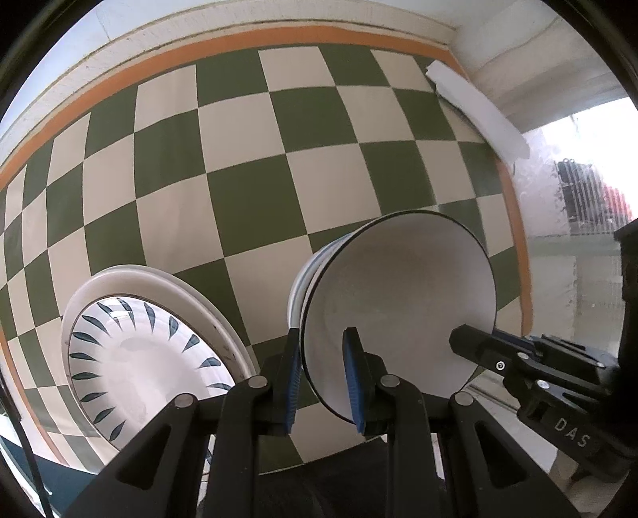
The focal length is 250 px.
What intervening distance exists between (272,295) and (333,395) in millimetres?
117

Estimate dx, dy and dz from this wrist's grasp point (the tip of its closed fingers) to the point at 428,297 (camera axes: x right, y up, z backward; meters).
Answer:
(0.074, 0.015, -0.023)

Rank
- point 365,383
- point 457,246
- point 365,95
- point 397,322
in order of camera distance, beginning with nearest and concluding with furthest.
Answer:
point 365,383 < point 457,246 < point 397,322 < point 365,95

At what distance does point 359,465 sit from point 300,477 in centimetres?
7.2

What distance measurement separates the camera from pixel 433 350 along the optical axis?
0.150 meters

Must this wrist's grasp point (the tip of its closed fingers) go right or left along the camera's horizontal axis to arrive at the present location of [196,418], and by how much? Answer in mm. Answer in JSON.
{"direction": "left", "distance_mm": 39}

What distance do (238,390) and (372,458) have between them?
257 millimetres

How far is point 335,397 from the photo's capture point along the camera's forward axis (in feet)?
0.398

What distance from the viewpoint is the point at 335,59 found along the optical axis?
8.68 inches

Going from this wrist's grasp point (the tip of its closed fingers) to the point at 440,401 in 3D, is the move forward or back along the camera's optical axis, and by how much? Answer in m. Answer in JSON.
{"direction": "back", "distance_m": 0.063}

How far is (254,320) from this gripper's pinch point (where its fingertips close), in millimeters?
102

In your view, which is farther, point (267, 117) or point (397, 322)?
point (267, 117)

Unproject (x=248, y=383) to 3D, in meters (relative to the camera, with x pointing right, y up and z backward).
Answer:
(-0.025, -0.040, -0.077)

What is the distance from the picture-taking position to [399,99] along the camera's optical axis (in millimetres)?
241

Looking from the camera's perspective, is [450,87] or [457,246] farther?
[450,87]

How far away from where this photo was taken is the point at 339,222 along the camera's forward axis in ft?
0.746

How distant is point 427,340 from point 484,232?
21.5cm

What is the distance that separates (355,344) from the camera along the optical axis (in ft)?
0.338

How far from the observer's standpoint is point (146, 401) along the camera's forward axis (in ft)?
0.547

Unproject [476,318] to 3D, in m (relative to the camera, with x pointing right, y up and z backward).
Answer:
(0.101, -0.032, -0.133)

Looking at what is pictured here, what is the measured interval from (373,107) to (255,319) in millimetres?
262

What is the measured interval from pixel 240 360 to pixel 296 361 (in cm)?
8.8

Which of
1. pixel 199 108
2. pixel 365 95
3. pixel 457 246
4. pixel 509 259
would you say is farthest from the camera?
pixel 509 259

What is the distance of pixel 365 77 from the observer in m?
0.230

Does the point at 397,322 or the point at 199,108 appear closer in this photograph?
the point at 397,322

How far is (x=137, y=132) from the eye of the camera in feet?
0.568

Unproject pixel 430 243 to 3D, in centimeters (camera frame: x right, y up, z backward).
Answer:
(6.9, 1.6, -14.0)
